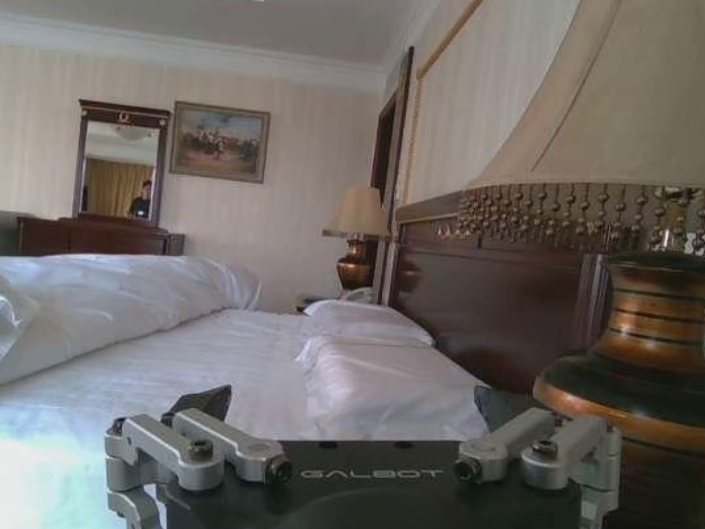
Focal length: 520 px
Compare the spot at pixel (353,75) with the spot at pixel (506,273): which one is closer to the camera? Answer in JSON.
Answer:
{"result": "spot at pixel (506,273)"}
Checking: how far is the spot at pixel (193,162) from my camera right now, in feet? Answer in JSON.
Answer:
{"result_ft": 13.6}
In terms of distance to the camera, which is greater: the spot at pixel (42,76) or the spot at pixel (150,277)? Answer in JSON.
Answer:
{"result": "spot at pixel (42,76)"}
